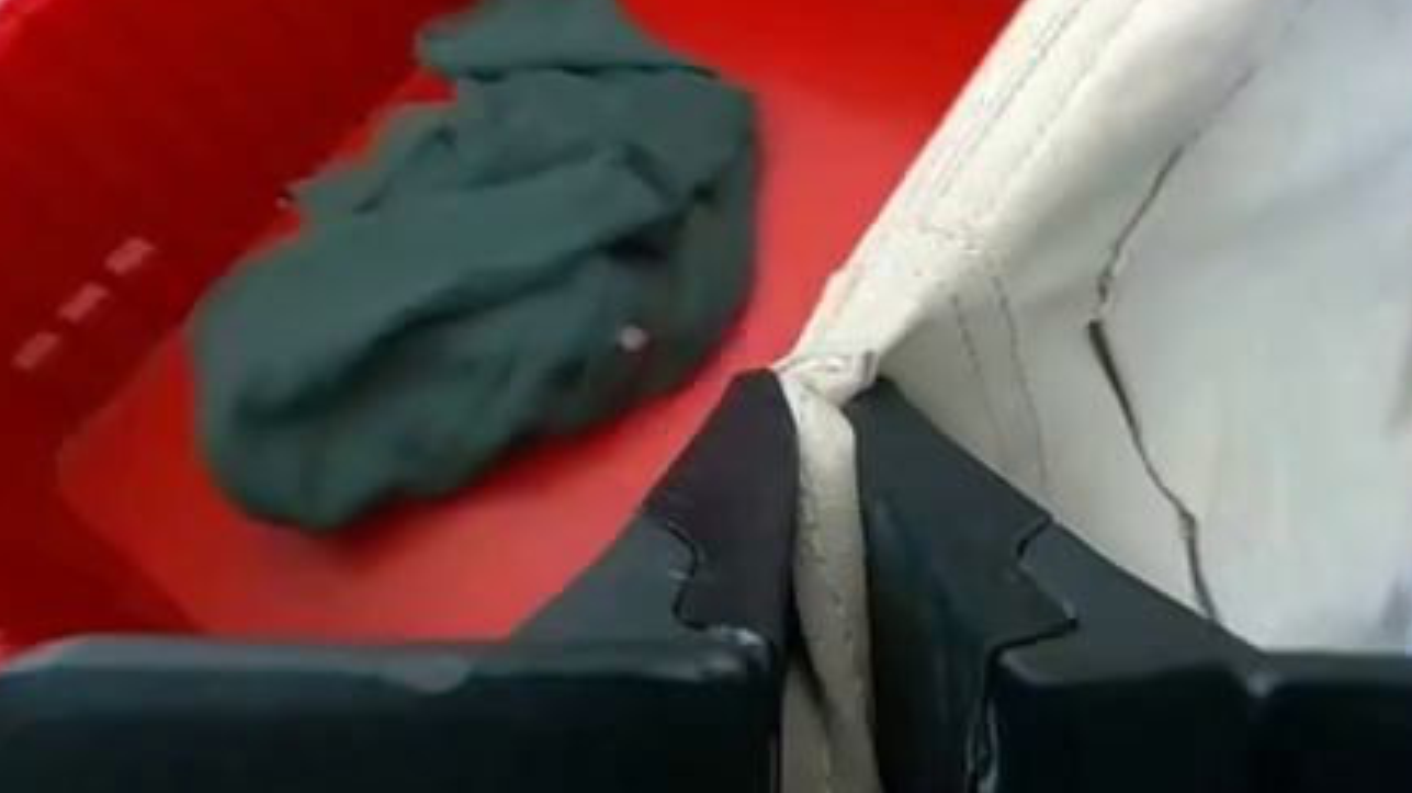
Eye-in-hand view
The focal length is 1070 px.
1. what length is the dark green cloth at column 505, row 291
I need it in metres.
Around 0.300 m
